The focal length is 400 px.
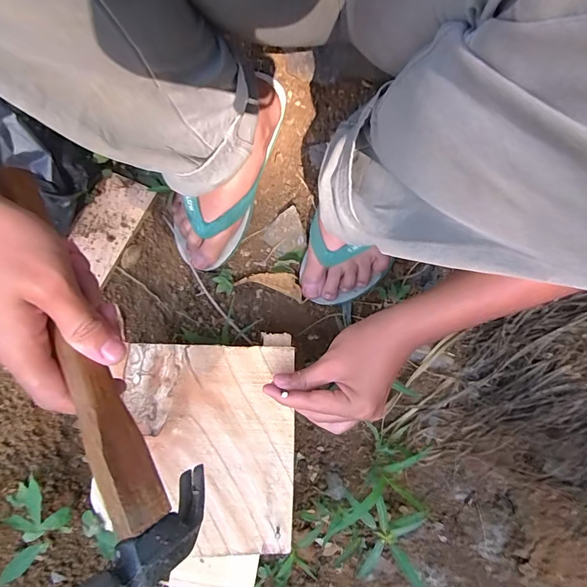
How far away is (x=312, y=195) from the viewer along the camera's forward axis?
0.52 meters

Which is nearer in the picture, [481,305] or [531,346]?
[481,305]

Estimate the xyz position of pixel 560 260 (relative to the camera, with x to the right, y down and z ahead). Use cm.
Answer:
(9.2, -1.1, 13.5)

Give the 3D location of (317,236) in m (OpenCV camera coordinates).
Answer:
(0.029, -0.068, 0.474)

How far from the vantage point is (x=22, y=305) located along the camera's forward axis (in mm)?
217

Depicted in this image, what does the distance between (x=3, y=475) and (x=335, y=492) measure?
0.38m

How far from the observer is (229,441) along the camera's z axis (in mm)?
399

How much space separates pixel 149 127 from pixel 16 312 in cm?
19.8

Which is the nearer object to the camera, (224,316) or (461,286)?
(461,286)

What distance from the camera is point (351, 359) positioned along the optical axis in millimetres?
348

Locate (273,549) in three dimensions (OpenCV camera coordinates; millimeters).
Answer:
(-19, 247, 384)

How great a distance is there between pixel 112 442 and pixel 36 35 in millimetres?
220

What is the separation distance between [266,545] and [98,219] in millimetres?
427

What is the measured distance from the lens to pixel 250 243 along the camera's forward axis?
53.4 cm

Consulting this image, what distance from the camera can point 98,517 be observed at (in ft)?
1.27

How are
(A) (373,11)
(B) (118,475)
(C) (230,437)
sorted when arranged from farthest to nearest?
(C) (230,437)
(A) (373,11)
(B) (118,475)

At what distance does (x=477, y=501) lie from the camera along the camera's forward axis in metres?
0.45

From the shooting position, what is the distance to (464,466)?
0.45 m

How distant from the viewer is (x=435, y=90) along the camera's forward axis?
0.16m

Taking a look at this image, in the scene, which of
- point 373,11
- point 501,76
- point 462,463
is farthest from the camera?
point 462,463

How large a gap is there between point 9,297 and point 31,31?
13.3 centimetres
